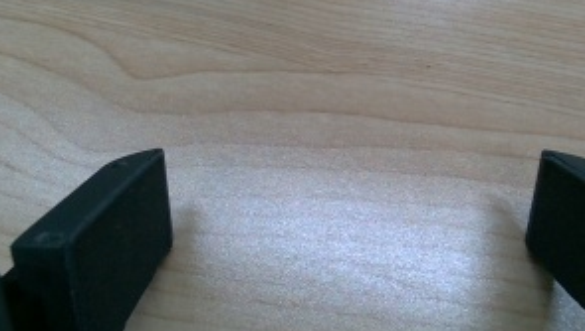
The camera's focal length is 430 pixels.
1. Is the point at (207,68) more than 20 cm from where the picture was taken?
No
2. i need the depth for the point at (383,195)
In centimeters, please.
Approximately 10.6 cm
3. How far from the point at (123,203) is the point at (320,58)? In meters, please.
Approximately 0.074 m
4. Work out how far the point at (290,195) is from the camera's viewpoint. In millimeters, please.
Approximately 106 mm
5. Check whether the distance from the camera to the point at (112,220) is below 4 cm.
No
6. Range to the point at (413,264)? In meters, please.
Approximately 0.098 m
